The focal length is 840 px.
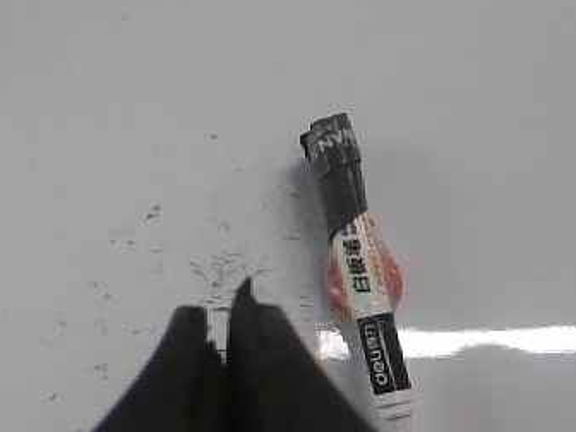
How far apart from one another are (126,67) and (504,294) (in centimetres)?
18.4

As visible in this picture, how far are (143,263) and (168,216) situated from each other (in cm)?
2.2

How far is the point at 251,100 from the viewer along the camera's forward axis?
36.1 centimetres

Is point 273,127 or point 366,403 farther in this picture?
point 273,127

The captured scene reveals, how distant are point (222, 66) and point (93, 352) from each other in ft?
0.434

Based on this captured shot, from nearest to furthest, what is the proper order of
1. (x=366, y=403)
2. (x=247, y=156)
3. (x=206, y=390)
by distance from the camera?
(x=206, y=390) < (x=366, y=403) < (x=247, y=156)

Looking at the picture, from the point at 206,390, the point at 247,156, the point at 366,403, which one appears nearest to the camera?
the point at 206,390

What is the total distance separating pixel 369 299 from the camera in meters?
0.318

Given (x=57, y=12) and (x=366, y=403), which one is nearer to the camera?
(x=366, y=403)

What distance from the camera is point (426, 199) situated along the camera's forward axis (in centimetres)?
35.3

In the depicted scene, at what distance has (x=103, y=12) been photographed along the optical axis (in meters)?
0.369

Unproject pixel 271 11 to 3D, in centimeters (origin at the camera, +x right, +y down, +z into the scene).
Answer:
(-0.7, -9.1, 37.0)

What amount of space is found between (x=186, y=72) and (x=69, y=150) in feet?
0.198

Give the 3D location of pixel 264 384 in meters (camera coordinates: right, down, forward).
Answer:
(-0.002, 0.018, 0.090)

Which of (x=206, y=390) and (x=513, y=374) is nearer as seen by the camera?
(x=206, y=390)

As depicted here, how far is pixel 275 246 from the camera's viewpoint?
34.8cm

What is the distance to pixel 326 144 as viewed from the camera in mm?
329

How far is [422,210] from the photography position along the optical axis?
352mm

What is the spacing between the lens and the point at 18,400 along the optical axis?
332mm

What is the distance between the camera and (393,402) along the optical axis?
0.312m

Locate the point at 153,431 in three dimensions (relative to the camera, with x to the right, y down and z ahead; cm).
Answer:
(-1.3, 2.0, 7.9)

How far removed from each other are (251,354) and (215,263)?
0.820 ft

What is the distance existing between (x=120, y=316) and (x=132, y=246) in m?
0.029
